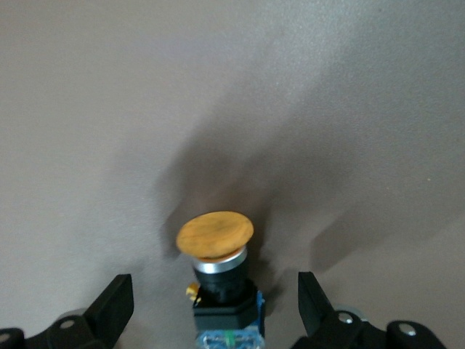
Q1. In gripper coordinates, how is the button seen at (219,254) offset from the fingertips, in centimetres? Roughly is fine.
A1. 0 cm to the right, then 3 cm up, then 3 cm back

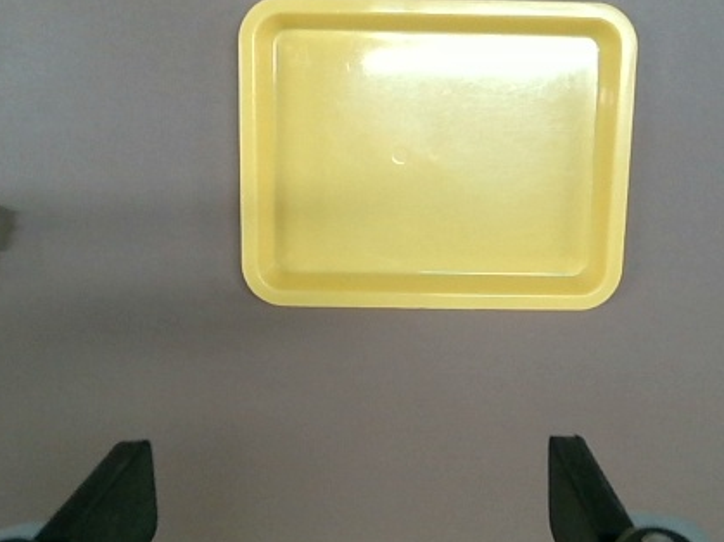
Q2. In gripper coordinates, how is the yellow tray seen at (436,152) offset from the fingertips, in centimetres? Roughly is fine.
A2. 5 cm to the right, then 6 cm up, then 44 cm forward

